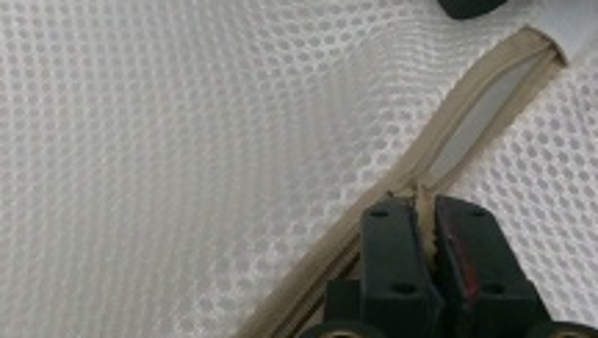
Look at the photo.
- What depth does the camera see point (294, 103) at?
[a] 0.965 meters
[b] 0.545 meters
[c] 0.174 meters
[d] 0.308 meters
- [c]
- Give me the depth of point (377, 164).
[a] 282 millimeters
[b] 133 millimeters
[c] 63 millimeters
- [b]
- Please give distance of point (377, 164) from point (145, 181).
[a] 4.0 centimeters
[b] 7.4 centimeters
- [b]
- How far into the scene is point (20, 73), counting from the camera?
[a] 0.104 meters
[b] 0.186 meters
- [b]
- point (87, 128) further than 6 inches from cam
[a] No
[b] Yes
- [b]
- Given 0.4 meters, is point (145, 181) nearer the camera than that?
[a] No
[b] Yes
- [b]
